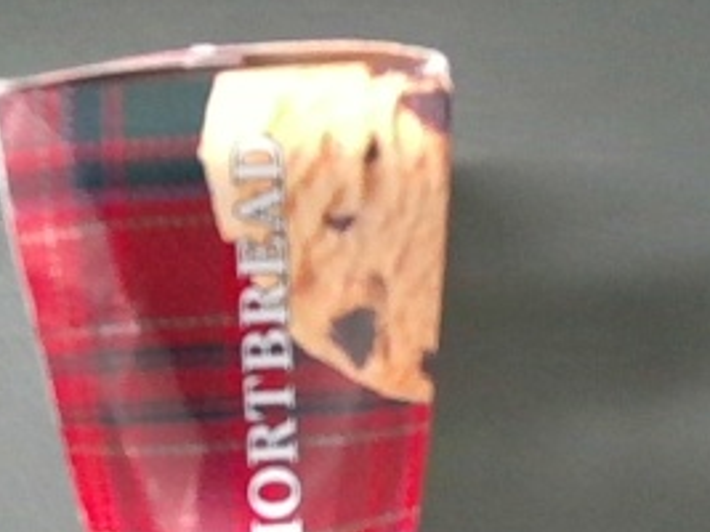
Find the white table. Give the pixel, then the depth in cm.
The camera can't see the white table from here.
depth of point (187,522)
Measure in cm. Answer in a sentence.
I'd estimate 10.2 centimeters.
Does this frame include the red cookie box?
Yes.
